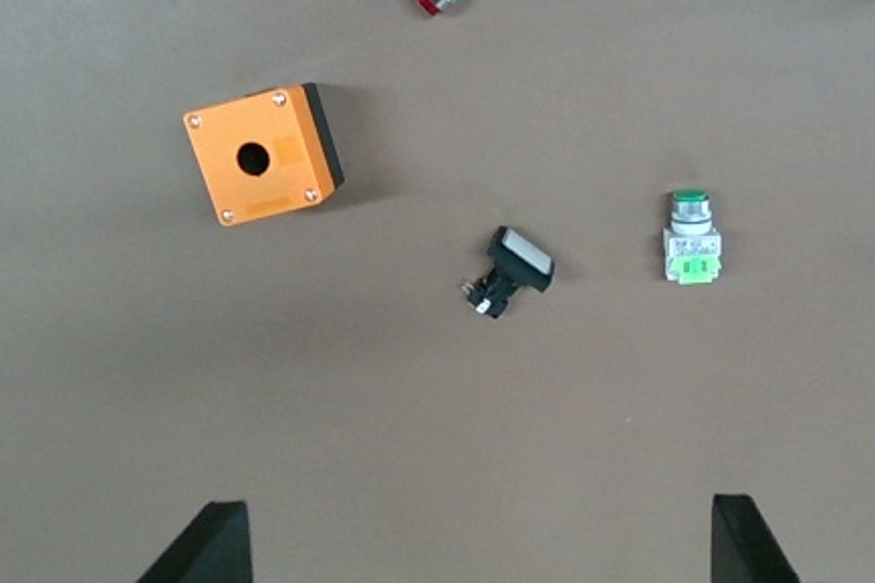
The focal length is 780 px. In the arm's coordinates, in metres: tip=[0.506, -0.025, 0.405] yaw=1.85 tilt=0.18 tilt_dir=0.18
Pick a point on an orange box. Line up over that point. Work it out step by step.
Orange box: pixel (263, 148)
Spot straight below the gripper: (530, 154)
Offset right in the picture: about -0.172 m
Offset up in the picture: about 0.019 m
Picture right, in the arm's axes = (cos(yaw), sin(yaw)) = (cos(1.85), sin(1.85)) = (-0.276, 0.961)
Picture up, in the arm's axes = (-sin(yaw), cos(yaw)) = (-0.961, -0.276)
Move = offset right * picture right + offset up * picture up = -0.172 * (-0.276, 0.961) + 0.019 * (-0.961, -0.276) = (0.029, -0.171) m
New position = tip + move = (0.506, -0.025) + (0.029, -0.171) = (0.535, -0.196) m
Length of the move = sqrt(0.029^2 + (-0.171)^2) = 0.173 m
Lined up already (within 0.02 m)? 0.173 >= 0.02, so no
